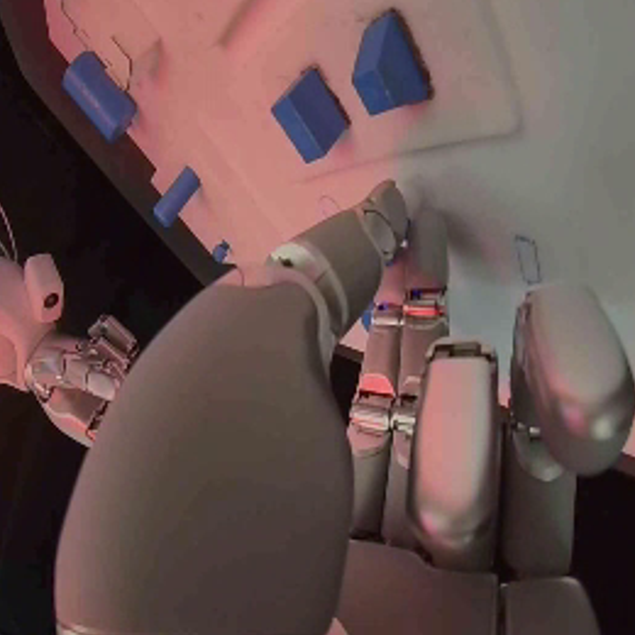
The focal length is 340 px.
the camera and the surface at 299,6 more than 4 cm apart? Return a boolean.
true

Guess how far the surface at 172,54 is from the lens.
16 cm

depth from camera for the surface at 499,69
7 cm

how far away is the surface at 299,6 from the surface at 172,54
11 cm

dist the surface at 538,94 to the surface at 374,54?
4 cm

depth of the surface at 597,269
9 cm

